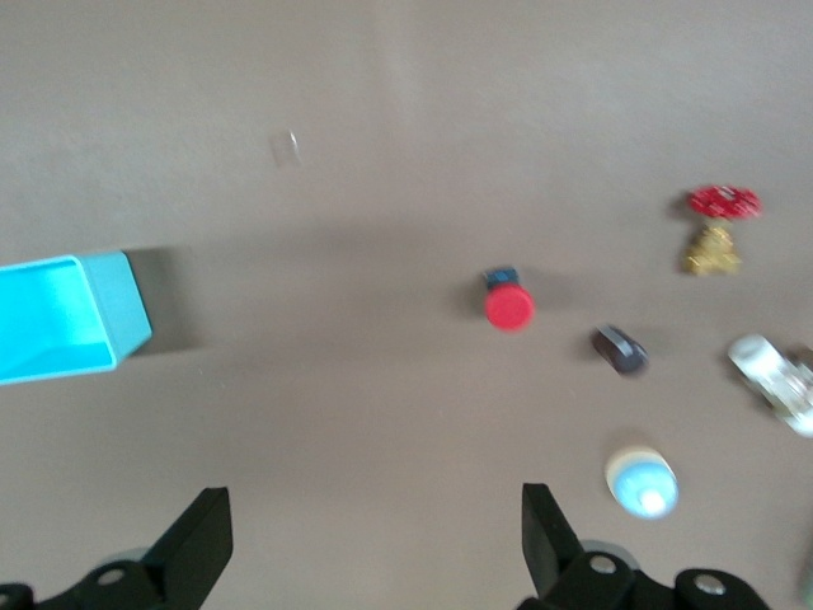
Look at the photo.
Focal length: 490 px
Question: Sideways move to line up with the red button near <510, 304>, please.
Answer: Right: 9.0cm

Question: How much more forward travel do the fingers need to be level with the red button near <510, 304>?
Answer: 23.6cm

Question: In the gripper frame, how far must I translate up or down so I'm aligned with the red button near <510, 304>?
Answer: Up: 4.7cm

